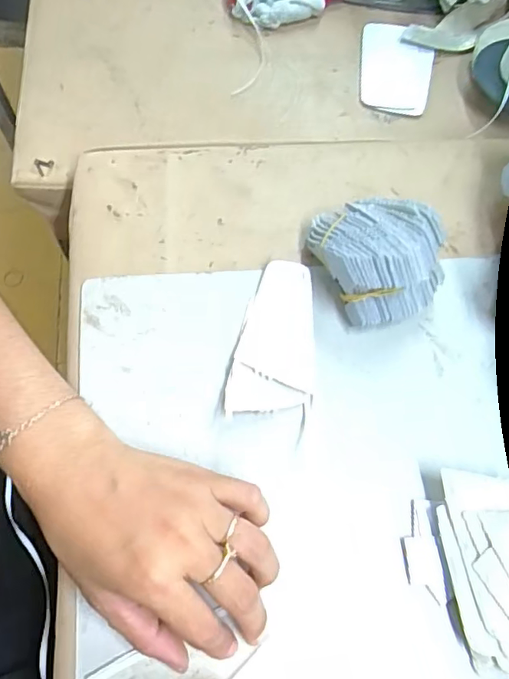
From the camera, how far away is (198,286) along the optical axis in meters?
0.363

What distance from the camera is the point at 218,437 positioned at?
32.2cm

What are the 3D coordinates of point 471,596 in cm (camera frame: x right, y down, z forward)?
(11.9, 14.1, 28.9)

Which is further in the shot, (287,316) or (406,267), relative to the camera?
(287,316)

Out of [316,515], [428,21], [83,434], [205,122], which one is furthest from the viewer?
[428,21]

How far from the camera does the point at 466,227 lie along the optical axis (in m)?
0.395

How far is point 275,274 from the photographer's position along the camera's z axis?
36.3 cm

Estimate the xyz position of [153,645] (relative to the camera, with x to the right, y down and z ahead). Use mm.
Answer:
(-51, 155, 267)

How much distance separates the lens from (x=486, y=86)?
0.476 m

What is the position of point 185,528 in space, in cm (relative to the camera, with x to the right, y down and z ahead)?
(-3.3, 9.0, 25.2)

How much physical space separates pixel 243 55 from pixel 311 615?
0.459 m

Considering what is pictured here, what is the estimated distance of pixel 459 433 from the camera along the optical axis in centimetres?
33.5

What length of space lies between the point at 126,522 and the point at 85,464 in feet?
0.127

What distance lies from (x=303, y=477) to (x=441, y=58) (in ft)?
1.393

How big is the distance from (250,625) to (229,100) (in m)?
0.412

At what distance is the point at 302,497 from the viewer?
0.316m

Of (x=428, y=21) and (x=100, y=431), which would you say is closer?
(x=100, y=431)

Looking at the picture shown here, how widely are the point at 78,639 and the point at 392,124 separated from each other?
17.94 inches

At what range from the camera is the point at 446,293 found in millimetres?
373

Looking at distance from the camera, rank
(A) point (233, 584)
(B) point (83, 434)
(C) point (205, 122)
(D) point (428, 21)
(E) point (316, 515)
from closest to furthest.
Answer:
1. (A) point (233, 584)
2. (B) point (83, 434)
3. (E) point (316, 515)
4. (C) point (205, 122)
5. (D) point (428, 21)

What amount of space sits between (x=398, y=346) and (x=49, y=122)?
344 millimetres

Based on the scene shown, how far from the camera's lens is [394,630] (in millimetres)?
293
